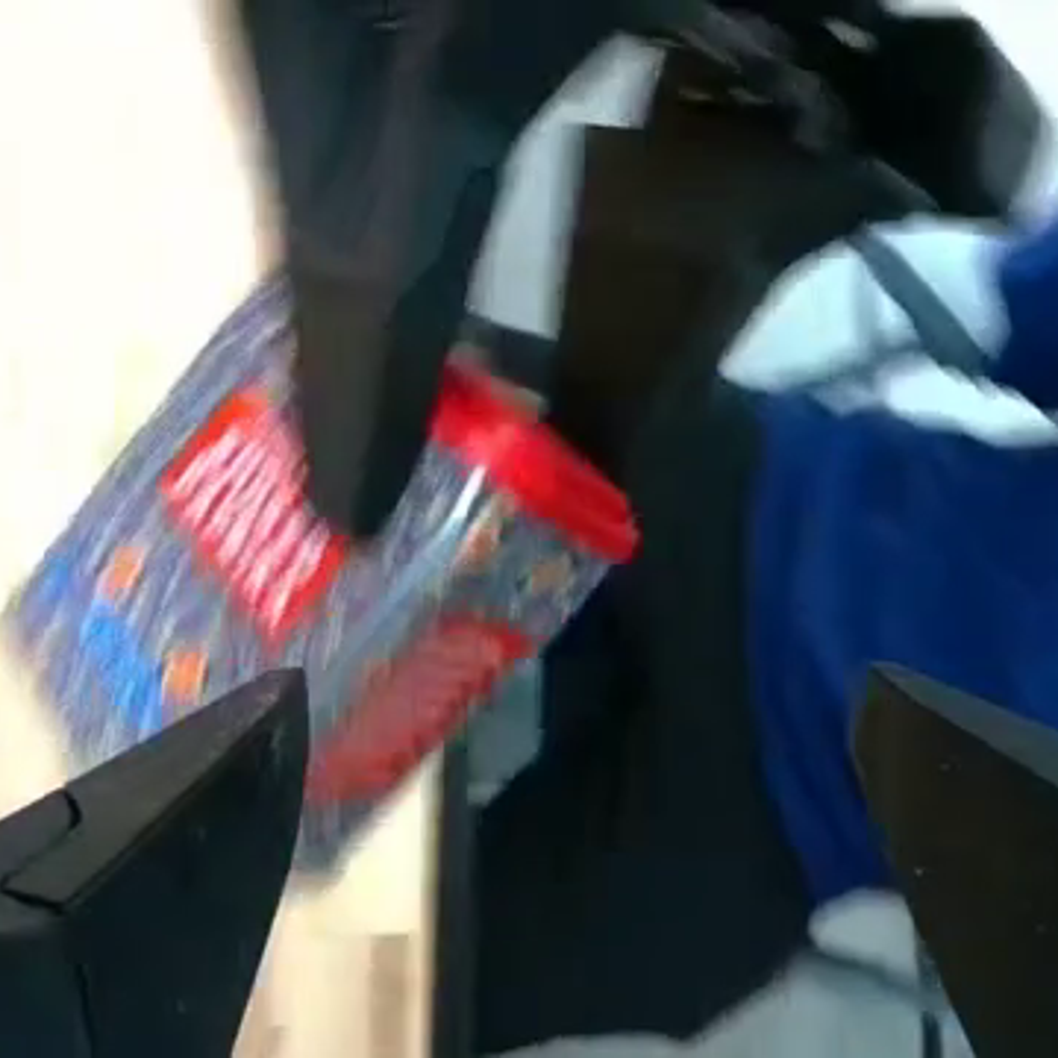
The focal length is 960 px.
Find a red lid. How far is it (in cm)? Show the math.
Position in the image: (486, 427)
Edge pixels: (442, 392), (634, 546)
Apparent size = sqrt((634 - 442)^2 + (546 - 392)^2) = 246 px
Physical size: about 3.3 cm
Distance = focal length * physical size / apparent size = 960 * 3.3 / 246 = 12.9 cm
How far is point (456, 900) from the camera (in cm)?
37.2
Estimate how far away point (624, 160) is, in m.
0.161
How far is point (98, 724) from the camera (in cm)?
13.4
